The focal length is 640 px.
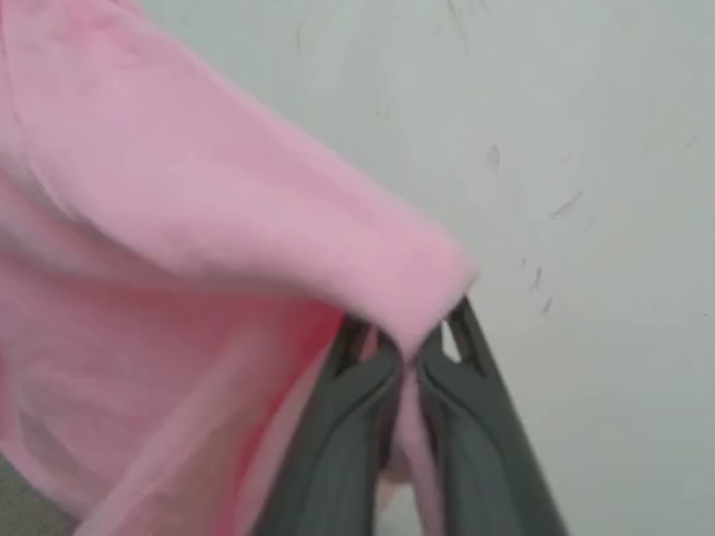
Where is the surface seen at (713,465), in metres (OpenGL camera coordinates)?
(0.229, -0.129, -0.405)

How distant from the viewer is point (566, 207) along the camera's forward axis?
413 millimetres

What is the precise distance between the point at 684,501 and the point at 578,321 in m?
0.14

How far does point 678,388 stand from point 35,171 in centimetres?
39.2

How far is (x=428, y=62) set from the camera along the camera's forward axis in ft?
1.44

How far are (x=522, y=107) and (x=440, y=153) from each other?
2.77 inches

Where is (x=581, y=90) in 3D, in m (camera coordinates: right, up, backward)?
(0.143, 0.113, -0.388)

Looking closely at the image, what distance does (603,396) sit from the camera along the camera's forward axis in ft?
1.43

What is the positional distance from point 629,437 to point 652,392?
0.04 metres

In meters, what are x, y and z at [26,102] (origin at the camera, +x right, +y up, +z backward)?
(-0.081, 0.041, -0.157)

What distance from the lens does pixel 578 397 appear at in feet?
1.46

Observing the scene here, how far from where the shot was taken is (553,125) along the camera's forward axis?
0.40 metres

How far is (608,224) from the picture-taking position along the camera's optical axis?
0.40m

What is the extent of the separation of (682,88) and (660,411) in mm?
211

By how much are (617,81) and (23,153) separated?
338 millimetres

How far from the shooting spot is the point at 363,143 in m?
0.49

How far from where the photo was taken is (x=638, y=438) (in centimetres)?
42.9

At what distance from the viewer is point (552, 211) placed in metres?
0.42
